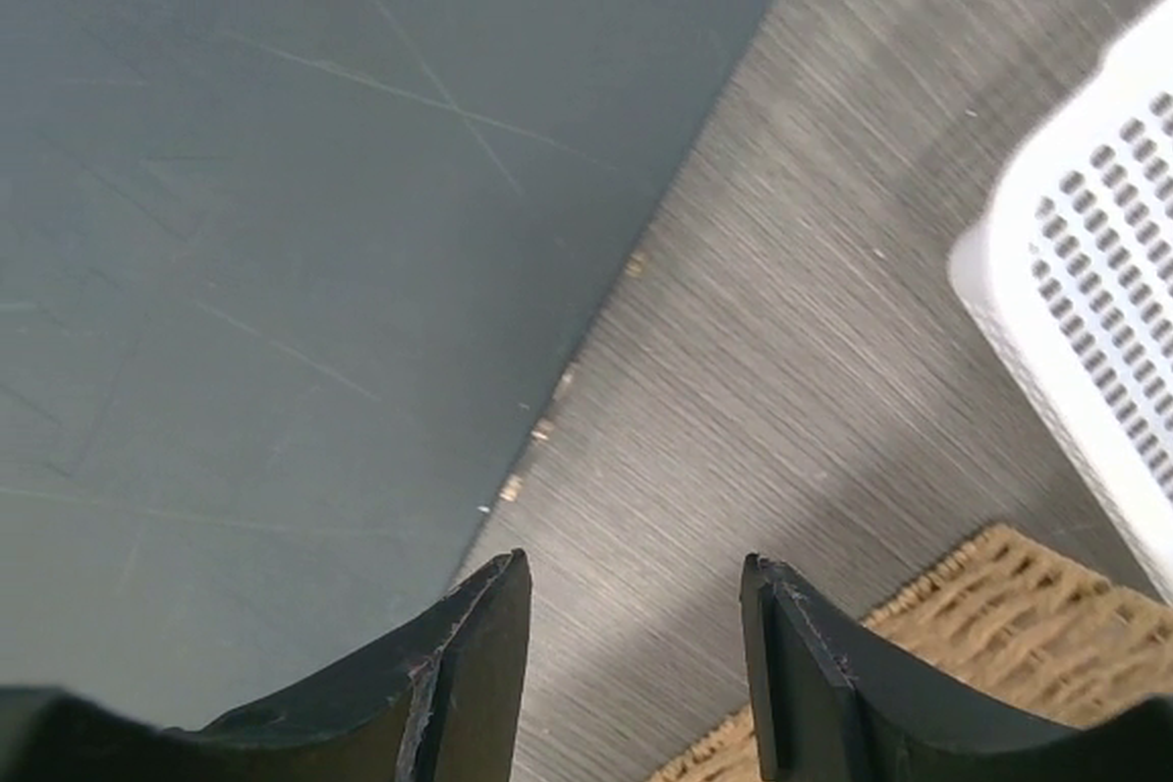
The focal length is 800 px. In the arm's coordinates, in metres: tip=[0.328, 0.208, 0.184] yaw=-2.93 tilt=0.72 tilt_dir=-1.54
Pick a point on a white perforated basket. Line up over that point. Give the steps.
White perforated basket: pixel (1129, 271)
Going straight down, the gripper lands at: (579, 456)
Error right in the image ≈ 0.229 m
Error up in the image ≈ 0.075 m
Image right, in the arm's axes = (cos(yaw), sin(yaw)) = (cos(-2.93), sin(-2.93)) = (-0.978, -0.210)
Image up, in the arm's axes = (-sin(yaw), cos(yaw)) = (0.210, -0.978)
Move = error right · image right + error up · image up = 0.229 · (-0.978, -0.210) + 0.075 · (0.210, -0.978) = (-0.208, -0.121) m
New position = tip + move = (0.328, 0.208) + (-0.208, -0.121) = (0.120, 0.087) m
Length of the move = √((-0.208)² + (-0.121)²) = 0.241 m
Lined up to begin with (within 0.02 m)? 0.241 ≥ 0.02, so no
